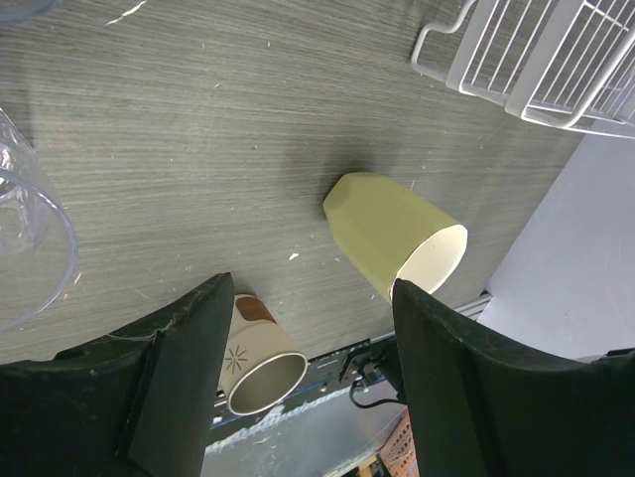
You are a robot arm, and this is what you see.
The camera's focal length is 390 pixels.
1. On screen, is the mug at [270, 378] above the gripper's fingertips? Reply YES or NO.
NO
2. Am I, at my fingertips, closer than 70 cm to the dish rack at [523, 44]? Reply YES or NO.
YES
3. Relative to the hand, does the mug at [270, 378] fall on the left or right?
left
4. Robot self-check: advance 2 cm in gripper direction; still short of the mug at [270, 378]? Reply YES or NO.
YES
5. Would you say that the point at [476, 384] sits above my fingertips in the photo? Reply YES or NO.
NO
